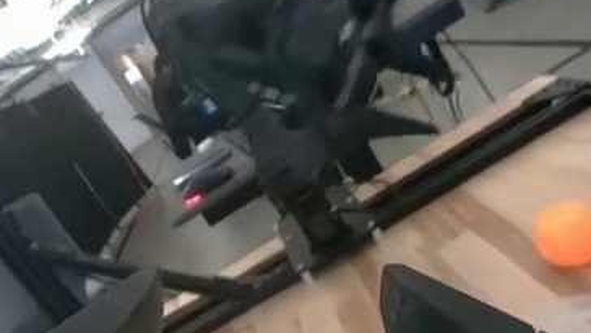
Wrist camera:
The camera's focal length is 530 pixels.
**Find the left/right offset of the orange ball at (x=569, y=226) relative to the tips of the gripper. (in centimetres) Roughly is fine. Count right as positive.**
28

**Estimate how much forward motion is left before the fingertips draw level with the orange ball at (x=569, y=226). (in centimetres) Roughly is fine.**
31

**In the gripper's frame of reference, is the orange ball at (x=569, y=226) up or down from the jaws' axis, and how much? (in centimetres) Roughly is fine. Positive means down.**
12

